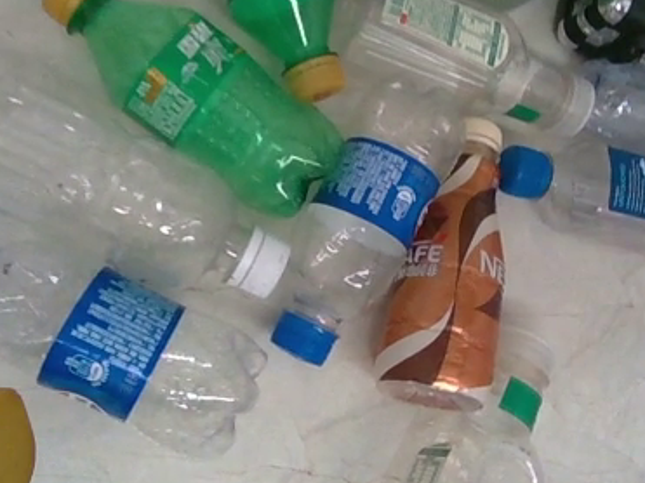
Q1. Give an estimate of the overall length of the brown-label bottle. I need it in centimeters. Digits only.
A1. 16.5

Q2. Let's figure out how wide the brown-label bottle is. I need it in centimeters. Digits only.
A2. 5.0

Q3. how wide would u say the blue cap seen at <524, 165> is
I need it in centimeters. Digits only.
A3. 3.1

